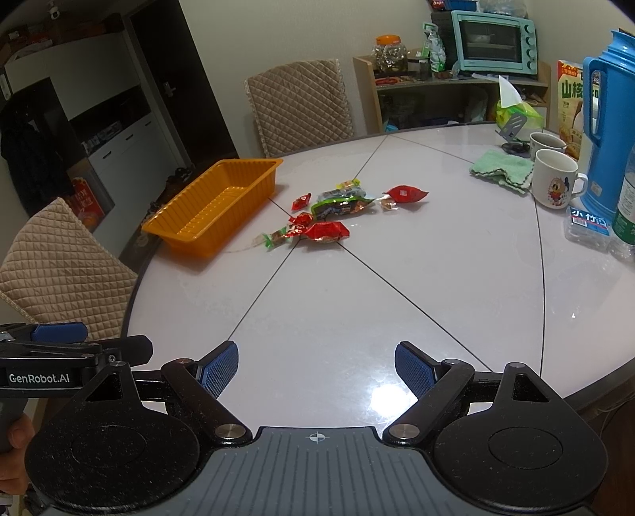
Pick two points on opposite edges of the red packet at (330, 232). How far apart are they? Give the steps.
Actual span ≈ 7.3 cm
Opposite edges: (302, 232), (349, 232)
Span in the image = 349 - 302 = 47 px
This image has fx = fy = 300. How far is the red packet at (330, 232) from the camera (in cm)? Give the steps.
Depth = focal length · actual span / span in the image = 300 · 7.3 / 47 = 46.6 cm
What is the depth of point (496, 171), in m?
0.46
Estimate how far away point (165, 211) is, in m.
0.58
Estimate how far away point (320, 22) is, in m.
1.04
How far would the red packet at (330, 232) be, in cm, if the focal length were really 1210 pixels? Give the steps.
Depth = focal length · actual span / span in the image = 1210 · 7.3 / 47 = 187.9 cm
